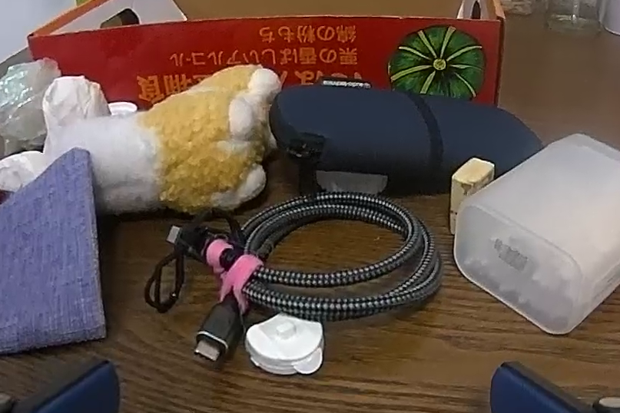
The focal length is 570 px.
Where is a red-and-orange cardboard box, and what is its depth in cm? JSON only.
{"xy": [414, 24], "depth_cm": 31.9}
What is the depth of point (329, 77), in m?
0.35
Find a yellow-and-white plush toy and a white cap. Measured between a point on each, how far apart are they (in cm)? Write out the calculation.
Yellow-and-white plush toy: pixel (188, 156), depth ≈ 26.0 cm
White cap: pixel (286, 346), depth ≈ 20.4 cm
Gap in the image plane ≈ 9.0 cm
Depth gap = 26.0 − 20.4 = 5.6 cm
Distance = √(gap in the image plane² + depth gap²) = √(9.0² + 5.6²) = 10.6 cm
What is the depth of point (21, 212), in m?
0.27
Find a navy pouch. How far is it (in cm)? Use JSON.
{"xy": [410, 138], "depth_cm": 26.6}
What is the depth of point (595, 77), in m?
0.42
